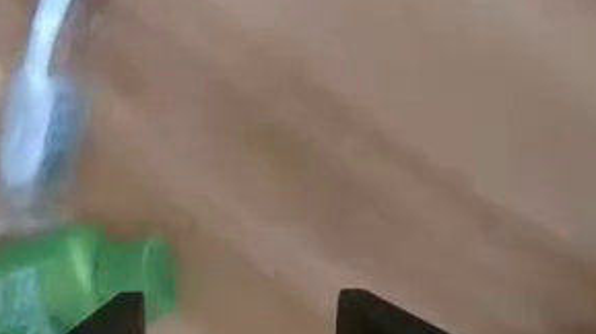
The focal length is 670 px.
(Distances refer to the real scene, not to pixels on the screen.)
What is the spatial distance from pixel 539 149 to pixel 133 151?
0.107 meters

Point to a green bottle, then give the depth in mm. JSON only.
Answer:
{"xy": [11, 304], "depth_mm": 178}

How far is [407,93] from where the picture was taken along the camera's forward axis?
17.6 centimetres

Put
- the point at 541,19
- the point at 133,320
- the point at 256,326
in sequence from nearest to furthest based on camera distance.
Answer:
the point at 133,320, the point at 541,19, the point at 256,326

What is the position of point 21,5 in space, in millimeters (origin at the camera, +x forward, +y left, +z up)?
(181, 78, 46)

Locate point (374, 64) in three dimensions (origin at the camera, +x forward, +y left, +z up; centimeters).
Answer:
(17.5, -1.8, 2.6)

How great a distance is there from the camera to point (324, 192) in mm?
185

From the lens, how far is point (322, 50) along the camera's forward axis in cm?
17.6

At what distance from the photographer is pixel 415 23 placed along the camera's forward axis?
17.2 centimetres

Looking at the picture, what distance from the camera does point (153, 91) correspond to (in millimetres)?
183

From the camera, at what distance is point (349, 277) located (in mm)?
190

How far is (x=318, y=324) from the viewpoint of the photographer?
0.641 ft

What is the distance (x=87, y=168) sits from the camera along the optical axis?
191 millimetres

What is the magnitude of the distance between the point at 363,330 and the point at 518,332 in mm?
110

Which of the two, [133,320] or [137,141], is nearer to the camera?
[133,320]

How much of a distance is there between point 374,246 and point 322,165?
0.027 meters

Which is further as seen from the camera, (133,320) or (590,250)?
(590,250)

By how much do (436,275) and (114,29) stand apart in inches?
4.35
